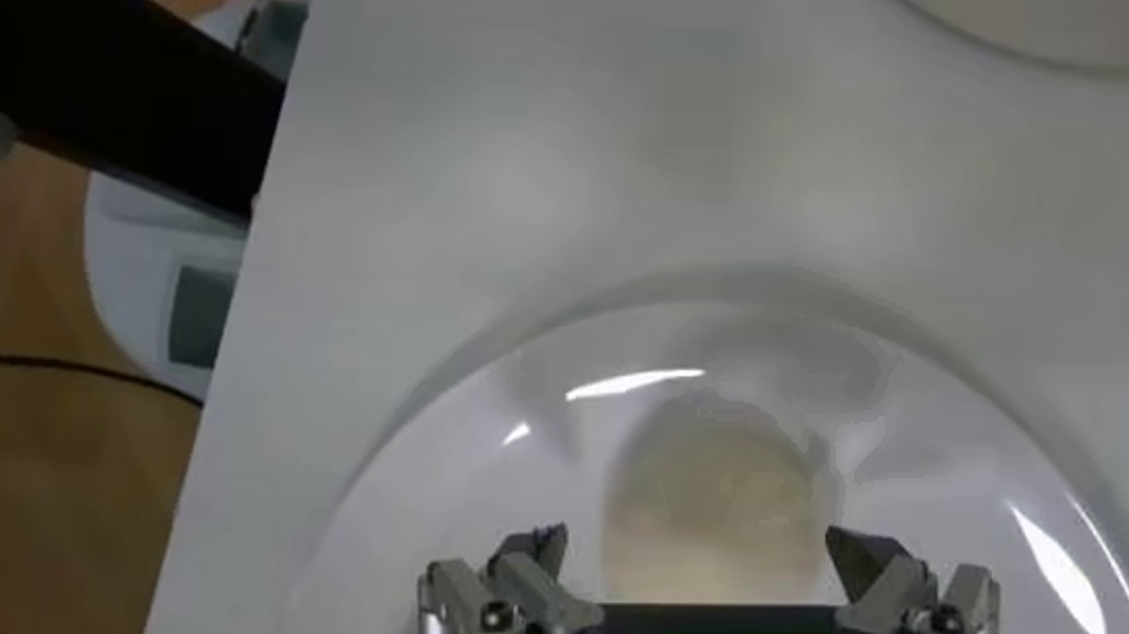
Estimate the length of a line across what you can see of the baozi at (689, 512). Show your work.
Actual size ≈ 7.9 cm
Opposite edges: (606, 512), (816, 512)
Size in pixels = 816 − 606 = 210 px
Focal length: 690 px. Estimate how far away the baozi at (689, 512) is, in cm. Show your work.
Depth = focal length × actual size ÷ size in pixels = 690 × 7.9 ÷ 210 = 26.0 cm
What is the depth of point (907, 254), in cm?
28.0
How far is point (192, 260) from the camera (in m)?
0.85
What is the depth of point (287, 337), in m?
0.29
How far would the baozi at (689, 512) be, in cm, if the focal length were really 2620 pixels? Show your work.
Depth = focal length × actual size ÷ size in pixels = 2620 × 7.9 ÷ 210 = 98.6 cm
